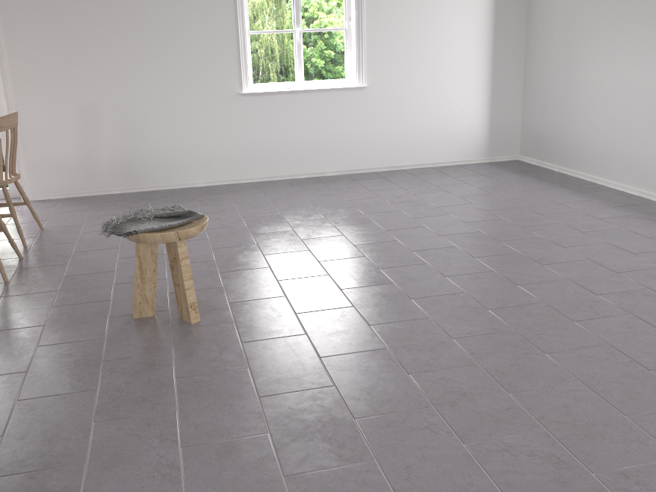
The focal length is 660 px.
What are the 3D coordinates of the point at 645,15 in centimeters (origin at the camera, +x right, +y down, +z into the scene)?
(244, -177, 516)

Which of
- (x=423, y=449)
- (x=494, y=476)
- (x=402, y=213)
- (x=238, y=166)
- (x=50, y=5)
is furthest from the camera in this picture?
(x=238, y=166)

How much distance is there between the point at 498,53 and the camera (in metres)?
6.77

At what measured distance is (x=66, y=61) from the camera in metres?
5.77

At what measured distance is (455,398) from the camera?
8.13 ft

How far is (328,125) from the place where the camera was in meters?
6.53

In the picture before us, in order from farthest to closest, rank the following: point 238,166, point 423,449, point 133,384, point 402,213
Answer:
point 238,166
point 402,213
point 133,384
point 423,449

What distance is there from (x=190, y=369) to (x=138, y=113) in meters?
3.90

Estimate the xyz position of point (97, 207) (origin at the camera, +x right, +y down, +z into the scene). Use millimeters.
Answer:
(-1981, -327, 5646)

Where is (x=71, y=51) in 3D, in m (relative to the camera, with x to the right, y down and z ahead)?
(-2.25, -1.70, 5.76)

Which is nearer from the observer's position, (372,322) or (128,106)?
(372,322)

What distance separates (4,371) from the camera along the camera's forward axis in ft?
9.13

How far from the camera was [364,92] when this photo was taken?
6.53 meters

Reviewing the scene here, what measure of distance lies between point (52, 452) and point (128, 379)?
509 millimetres

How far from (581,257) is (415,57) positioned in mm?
3271

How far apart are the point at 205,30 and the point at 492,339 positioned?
4274mm

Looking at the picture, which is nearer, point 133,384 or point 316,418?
point 316,418

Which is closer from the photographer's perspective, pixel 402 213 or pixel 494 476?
pixel 494 476

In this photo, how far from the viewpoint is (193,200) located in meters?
5.80

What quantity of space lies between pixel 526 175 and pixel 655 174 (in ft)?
4.32

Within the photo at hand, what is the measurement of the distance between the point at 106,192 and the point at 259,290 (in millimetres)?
3157

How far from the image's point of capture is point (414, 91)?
21.8 feet

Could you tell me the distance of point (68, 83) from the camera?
19.1 feet
